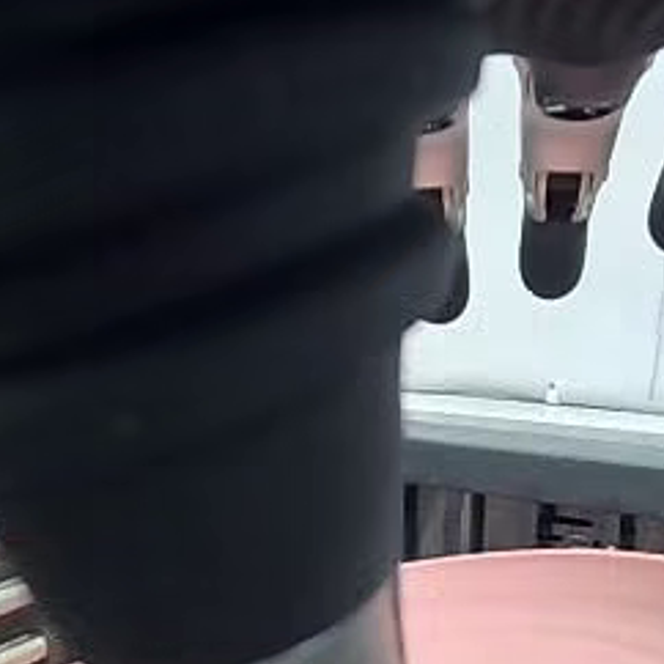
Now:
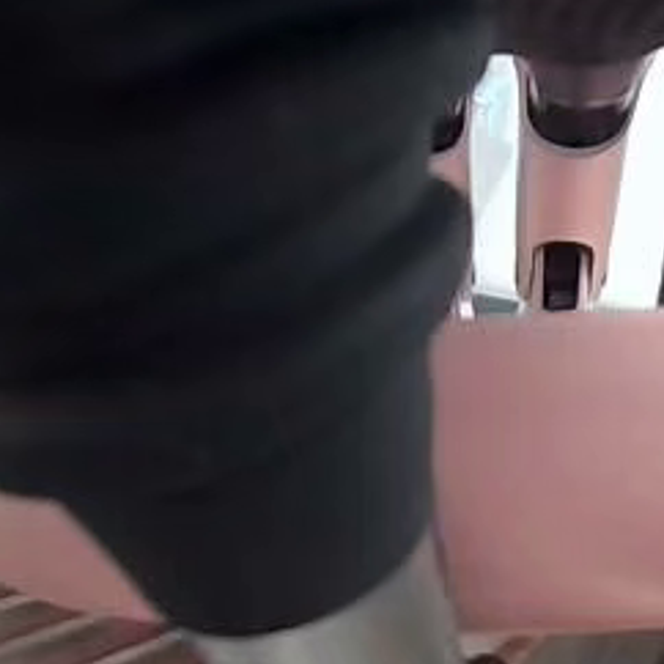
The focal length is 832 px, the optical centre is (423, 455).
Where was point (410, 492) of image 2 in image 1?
on the gripper
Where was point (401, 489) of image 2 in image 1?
on the gripper
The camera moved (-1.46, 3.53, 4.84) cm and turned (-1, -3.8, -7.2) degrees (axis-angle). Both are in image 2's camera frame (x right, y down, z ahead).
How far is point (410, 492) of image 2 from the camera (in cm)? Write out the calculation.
Match in image 1: it moves with the camera, so can't triangulate
Depth by eye ~ 6.6 cm
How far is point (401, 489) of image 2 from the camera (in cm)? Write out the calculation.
Match in image 1: it moves with the camera, so can't triangulate
Depth by eye ~ 6.5 cm
